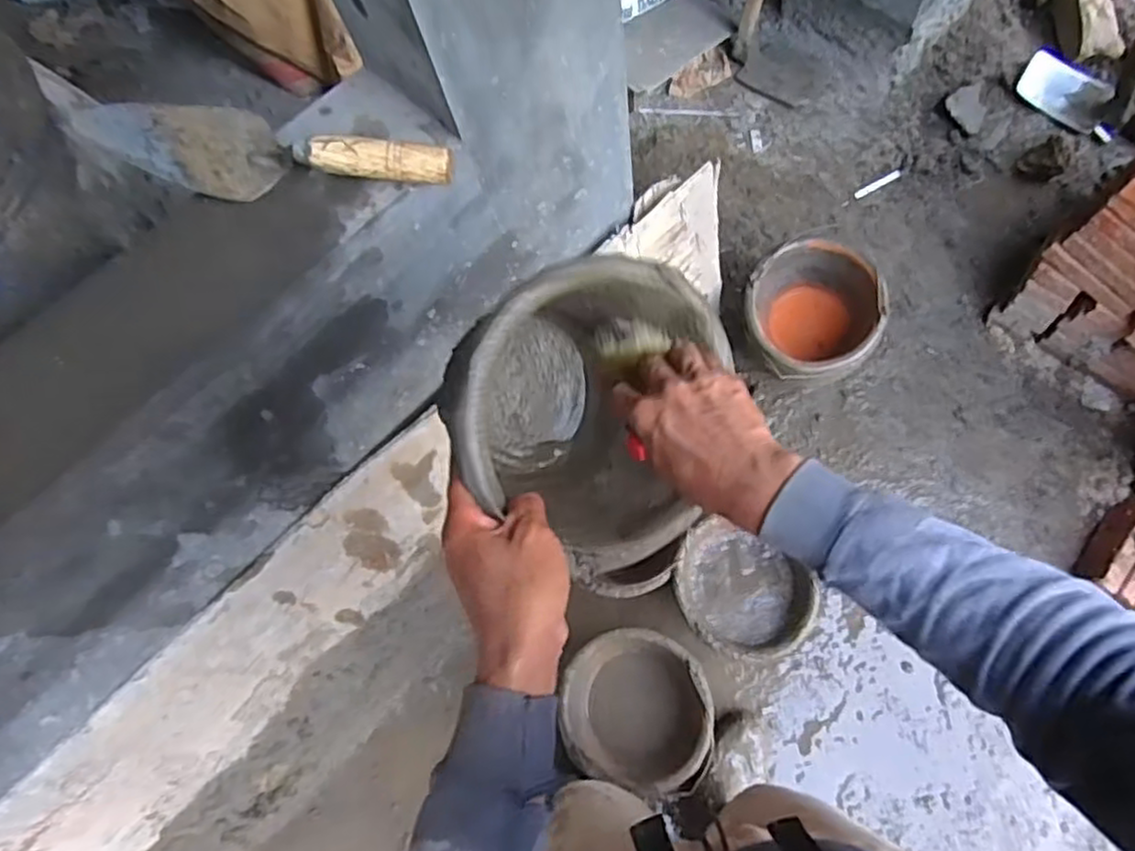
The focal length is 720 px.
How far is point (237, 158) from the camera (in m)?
0.607
